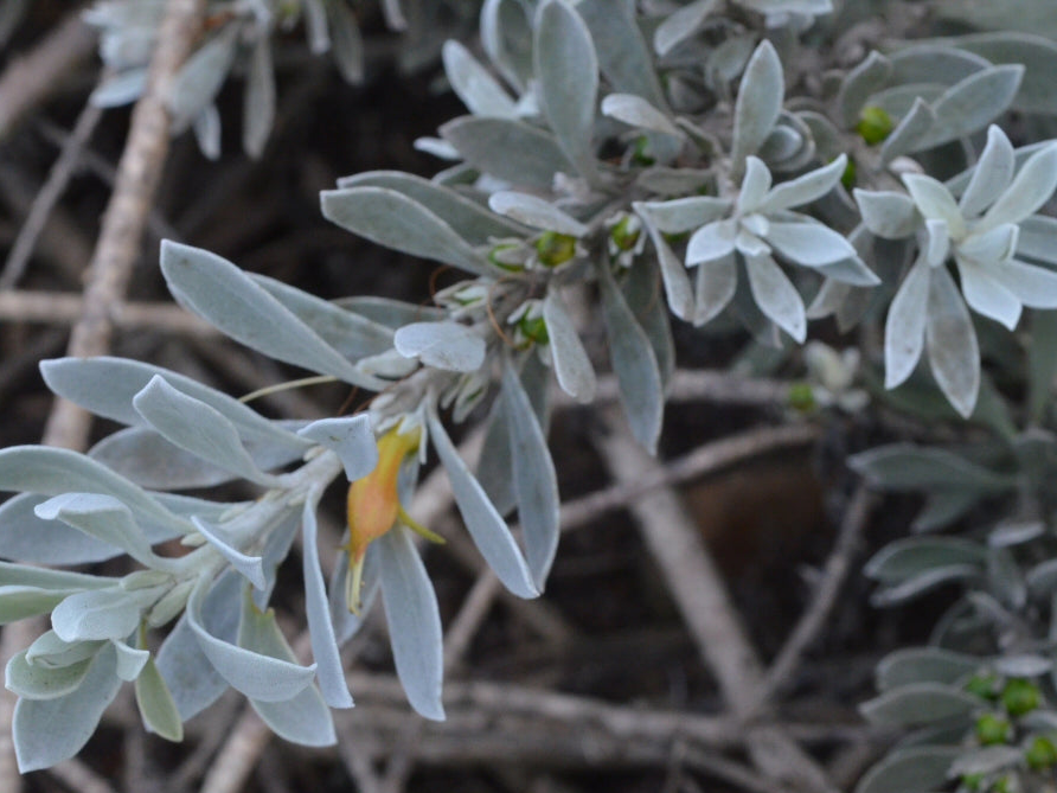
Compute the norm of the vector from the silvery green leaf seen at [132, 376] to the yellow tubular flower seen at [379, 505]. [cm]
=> 3.6 cm
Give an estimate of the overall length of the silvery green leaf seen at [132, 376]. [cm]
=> 3.6 cm
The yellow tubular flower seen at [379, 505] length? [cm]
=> 2.5 cm
